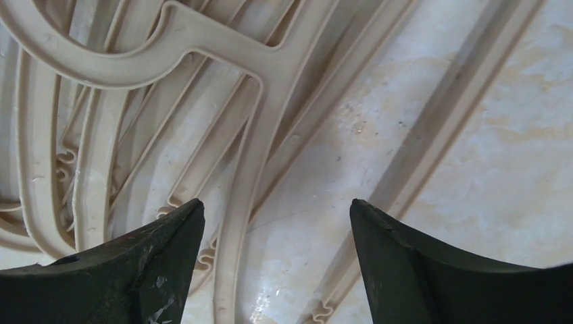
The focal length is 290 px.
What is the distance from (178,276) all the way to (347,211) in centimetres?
12.0

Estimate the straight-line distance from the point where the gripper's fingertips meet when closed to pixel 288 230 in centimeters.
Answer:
5.9

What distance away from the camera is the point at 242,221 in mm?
196

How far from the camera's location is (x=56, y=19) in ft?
0.463

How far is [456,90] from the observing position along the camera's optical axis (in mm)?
173

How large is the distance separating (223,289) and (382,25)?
0.204 meters

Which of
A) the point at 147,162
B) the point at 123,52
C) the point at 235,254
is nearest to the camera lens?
the point at 123,52

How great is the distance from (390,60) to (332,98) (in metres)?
0.039

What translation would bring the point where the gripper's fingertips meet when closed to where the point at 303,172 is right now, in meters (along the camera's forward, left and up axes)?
(0.039, -0.014, 0.015)

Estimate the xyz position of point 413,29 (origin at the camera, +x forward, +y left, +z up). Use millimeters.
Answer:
(161, -71, 75)

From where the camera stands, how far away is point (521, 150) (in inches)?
7.39

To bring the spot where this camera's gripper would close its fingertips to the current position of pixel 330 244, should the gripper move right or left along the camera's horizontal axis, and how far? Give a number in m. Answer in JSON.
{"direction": "right", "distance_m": 0.035}

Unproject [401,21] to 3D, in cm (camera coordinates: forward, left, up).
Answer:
(16.0, -6.3, 7.8)

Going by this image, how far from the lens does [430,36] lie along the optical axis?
0.535 ft

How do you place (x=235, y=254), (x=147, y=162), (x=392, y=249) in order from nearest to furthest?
(x=392, y=249) < (x=147, y=162) < (x=235, y=254)

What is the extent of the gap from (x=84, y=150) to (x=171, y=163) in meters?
0.050

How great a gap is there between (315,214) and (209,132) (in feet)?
0.286

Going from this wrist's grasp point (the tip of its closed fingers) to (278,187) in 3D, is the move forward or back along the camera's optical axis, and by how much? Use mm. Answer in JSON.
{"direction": "forward", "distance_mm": 41}

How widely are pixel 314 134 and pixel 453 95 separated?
8.7 cm

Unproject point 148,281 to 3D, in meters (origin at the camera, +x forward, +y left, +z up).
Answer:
(0.087, 0.042, -0.035)

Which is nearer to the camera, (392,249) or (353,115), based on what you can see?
(392,249)

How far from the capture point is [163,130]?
175 millimetres

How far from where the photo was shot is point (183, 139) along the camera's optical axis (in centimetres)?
17.8

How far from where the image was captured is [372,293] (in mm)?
118

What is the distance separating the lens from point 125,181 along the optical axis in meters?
0.184

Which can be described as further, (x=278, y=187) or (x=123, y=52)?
(x=278, y=187)

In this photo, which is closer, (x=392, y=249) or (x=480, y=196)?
(x=392, y=249)
